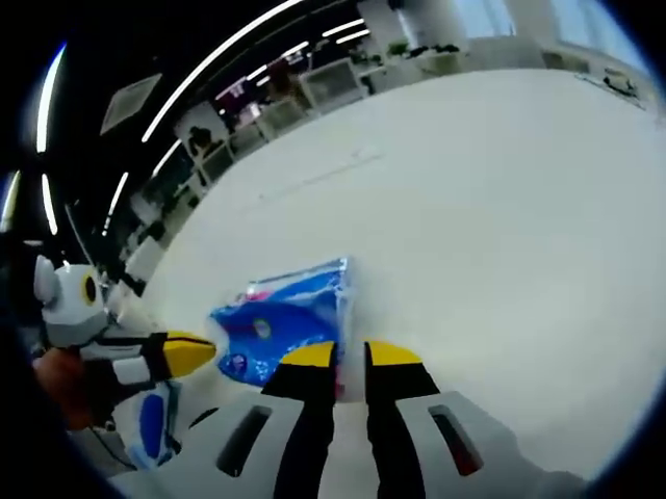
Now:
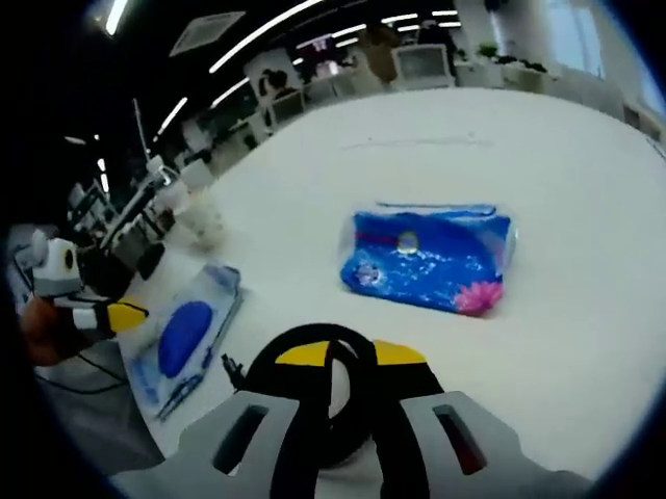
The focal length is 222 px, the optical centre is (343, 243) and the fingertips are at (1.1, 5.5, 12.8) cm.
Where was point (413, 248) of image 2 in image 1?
[268, 333]
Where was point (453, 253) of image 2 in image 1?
[299, 332]
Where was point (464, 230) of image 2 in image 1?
[303, 307]
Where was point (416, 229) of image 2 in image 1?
[263, 315]
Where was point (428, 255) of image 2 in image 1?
[280, 337]
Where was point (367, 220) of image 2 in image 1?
[222, 317]
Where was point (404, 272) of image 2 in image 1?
[265, 358]
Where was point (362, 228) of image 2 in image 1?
[223, 323]
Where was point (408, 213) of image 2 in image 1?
[253, 302]
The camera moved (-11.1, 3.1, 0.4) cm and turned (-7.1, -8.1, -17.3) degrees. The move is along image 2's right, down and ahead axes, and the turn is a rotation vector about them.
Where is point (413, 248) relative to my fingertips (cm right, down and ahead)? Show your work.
In image 1: (268, 333)
Lens distortion: too large to triangulate
Depth by eye ≈ 17.5 cm
Right of the camera ≈ 5.7 cm
Down from the camera ≈ 0.4 cm
From the fingertips = (right, down, depth) − fingertips = (5.7, 0.4, 17.5) − (1.1, 5.5, 12.8) = (4.6, -5.1, 4.7) cm
Between the fingers? no
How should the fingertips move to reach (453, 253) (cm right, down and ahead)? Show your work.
In image 1: (299, 332)
Lens distortion: too large to triangulate
Depth by eye ≈ 15.8 cm
Right of the camera ≈ 8.6 cm
Down from the camera ≈ 0.7 cm
From the fingertips = (right, down, depth) − fingertips = (8.6, 0.7, 15.8) − (1.1, 5.5, 12.8) = (7.5, -4.8, 3.0) cm
Between the fingers? no
